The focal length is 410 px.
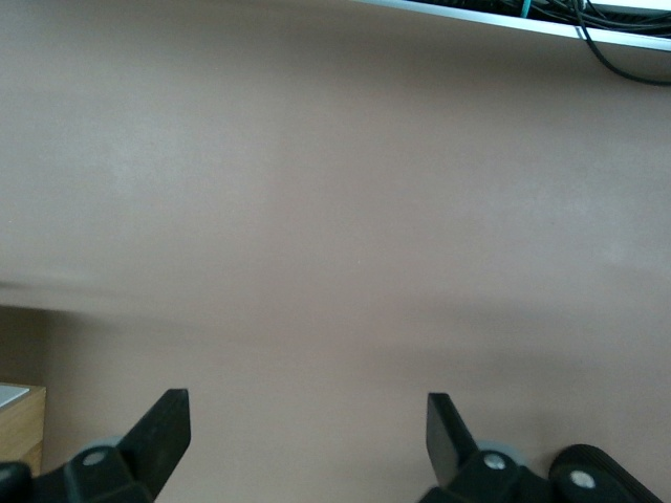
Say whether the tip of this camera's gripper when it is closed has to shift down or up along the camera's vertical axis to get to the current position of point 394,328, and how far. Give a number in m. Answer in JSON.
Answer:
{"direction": "down", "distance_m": 0.042}

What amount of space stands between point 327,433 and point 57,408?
0.368 metres

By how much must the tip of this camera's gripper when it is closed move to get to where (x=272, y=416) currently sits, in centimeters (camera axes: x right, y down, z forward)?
(-7.9, 16.3, 38.7)

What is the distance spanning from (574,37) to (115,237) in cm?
65.1

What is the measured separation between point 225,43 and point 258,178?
176 mm

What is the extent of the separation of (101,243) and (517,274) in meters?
0.554

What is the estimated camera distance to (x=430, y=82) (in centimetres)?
52.3

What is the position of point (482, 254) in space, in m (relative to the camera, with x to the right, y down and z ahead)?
(0.193, 0.001, 0.542)

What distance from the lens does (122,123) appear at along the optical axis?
517 millimetres

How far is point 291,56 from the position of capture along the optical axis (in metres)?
0.516

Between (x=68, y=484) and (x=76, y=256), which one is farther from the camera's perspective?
(x=76, y=256)

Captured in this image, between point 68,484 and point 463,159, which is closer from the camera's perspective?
point 68,484

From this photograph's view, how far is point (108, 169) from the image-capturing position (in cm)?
52.1

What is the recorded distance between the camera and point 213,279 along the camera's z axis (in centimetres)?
53.5

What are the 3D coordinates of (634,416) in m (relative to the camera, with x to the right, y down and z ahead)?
(0.417, 0.230, 0.565)

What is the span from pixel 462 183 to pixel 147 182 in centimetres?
41.2

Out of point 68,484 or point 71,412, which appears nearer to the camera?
point 68,484

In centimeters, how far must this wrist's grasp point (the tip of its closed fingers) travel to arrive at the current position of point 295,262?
37.8

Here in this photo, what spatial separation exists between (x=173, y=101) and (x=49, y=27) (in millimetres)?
176

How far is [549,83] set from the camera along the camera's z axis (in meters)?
0.526

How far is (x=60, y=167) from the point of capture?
0.520 meters

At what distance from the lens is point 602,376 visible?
1.834 feet

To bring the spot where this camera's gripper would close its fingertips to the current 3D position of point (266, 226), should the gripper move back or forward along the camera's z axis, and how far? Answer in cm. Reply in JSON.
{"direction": "forward", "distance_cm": 36.8}

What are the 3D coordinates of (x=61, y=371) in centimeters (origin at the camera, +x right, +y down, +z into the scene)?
(-37.2, 15.9, 54.0)

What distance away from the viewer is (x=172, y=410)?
135 millimetres
